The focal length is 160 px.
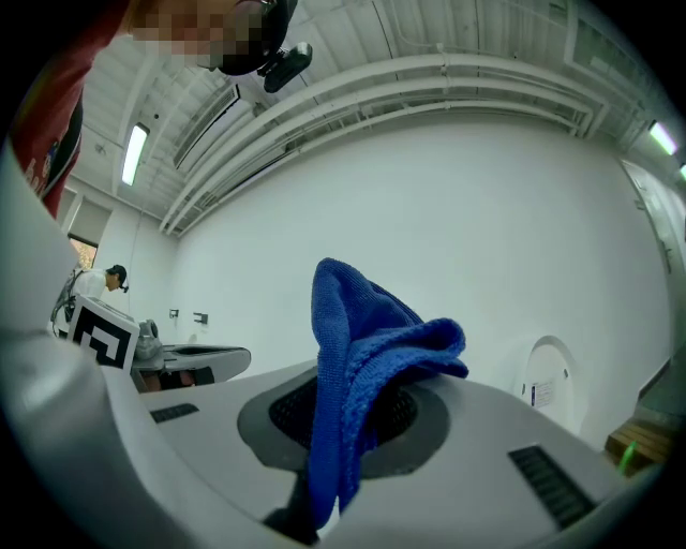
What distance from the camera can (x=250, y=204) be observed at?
1.538 metres

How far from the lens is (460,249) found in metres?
0.689

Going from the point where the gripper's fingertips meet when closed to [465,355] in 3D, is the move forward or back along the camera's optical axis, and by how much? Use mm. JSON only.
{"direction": "forward", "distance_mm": 455}

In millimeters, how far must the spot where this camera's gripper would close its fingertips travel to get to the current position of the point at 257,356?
1151

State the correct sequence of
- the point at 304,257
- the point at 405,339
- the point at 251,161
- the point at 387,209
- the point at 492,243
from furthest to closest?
the point at 251,161
the point at 304,257
the point at 387,209
the point at 492,243
the point at 405,339

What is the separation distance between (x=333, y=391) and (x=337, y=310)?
0.142ft

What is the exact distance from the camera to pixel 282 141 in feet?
4.115

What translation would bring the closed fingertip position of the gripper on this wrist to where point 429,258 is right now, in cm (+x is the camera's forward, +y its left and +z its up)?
(62.9, -41.0, 14.3)

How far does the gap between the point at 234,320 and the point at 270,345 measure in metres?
0.485

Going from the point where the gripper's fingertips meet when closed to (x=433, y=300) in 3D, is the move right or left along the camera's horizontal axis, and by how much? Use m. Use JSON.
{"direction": "right", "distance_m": 0.402}

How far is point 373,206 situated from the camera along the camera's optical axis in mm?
937

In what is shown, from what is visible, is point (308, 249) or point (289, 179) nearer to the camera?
point (308, 249)

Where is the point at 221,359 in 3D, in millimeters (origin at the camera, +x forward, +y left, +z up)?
(130, 130, -85)

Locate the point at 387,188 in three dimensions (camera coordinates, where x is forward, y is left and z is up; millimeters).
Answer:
(940, -259, 573)

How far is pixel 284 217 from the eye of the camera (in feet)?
4.015

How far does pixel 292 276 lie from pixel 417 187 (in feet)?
3.192

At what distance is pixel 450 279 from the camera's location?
67.3 centimetres

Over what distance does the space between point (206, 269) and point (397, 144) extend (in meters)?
2.362

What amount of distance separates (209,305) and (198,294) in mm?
400

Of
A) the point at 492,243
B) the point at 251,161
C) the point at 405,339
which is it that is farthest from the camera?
the point at 251,161

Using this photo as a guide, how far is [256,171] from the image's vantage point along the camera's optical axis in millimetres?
1559

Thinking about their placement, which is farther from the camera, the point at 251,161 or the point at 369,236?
the point at 251,161

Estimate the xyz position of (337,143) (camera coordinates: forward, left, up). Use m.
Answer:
(1.300, 0.099, 1.310)

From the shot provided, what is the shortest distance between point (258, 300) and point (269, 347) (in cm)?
35.0

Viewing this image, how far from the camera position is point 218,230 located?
5.644 ft

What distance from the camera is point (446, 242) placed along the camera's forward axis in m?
0.723
